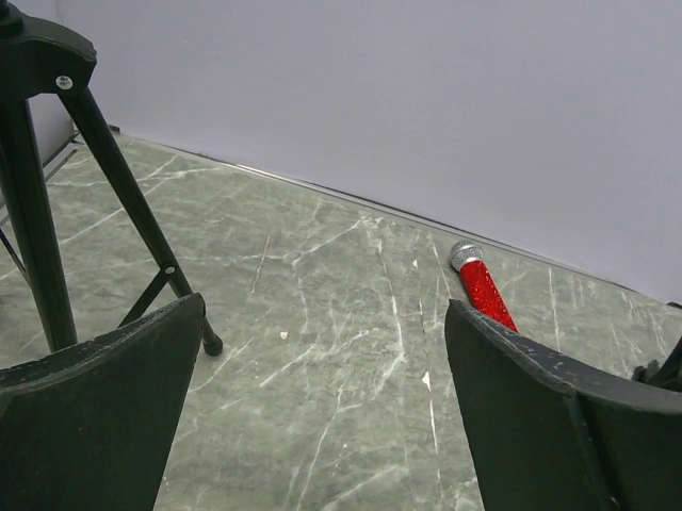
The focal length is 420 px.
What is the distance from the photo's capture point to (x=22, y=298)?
0.402 m

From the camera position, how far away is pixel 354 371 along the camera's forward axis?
0.470 meters

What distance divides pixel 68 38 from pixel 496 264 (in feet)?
2.161

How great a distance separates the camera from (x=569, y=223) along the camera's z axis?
720 millimetres

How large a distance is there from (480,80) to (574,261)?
0.411 m

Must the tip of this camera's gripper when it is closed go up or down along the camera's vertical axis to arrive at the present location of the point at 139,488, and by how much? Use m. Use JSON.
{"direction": "down", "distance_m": 0.040}

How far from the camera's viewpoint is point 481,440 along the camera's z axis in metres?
0.110

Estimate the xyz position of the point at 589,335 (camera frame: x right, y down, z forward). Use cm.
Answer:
(39.6, 12.3, 65.4)

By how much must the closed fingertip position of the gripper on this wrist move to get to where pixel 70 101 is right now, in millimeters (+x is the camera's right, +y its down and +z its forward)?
(-114, -88, 35)

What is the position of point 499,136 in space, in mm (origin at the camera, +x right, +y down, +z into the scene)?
(240, -182, 623)

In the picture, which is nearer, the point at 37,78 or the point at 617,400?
the point at 617,400

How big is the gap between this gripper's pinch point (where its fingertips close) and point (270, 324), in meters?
0.340

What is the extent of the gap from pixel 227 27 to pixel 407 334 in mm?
465

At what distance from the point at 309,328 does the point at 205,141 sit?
36.3 cm

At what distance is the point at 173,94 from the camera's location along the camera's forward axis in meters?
0.609

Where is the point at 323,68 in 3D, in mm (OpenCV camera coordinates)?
(-22, -262, 574)

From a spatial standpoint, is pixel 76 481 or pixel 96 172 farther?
pixel 96 172

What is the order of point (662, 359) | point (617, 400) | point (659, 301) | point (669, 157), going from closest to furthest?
point (617, 400), point (669, 157), point (662, 359), point (659, 301)

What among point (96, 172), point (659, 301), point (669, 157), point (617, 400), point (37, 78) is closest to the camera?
point (617, 400)

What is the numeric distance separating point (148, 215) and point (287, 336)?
9.88 inches

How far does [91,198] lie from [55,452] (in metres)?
0.525

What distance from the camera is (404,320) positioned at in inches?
21.56

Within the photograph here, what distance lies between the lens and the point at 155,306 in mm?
445

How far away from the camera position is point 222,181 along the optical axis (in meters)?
0.621

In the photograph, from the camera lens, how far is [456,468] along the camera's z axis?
1.404 ft

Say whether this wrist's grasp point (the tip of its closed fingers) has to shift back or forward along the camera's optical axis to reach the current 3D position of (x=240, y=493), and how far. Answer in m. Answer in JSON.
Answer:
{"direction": "forward", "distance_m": 0.200}

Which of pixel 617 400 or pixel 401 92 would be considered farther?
pixel 401 92
